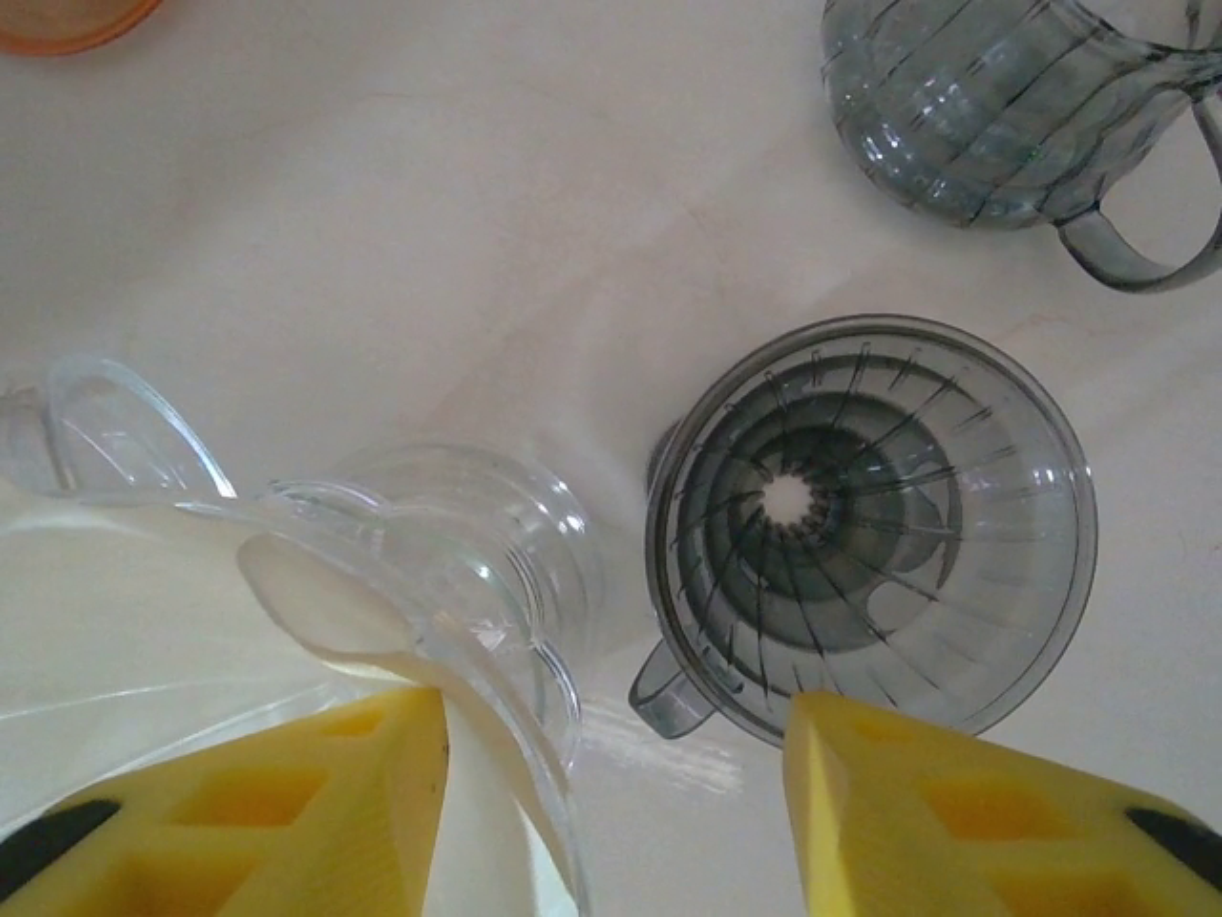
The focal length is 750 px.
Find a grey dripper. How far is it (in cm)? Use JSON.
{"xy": [869, 528], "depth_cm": 23.3}
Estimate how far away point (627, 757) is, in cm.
26.3
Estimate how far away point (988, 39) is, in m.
0.180
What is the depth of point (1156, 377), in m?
0.254
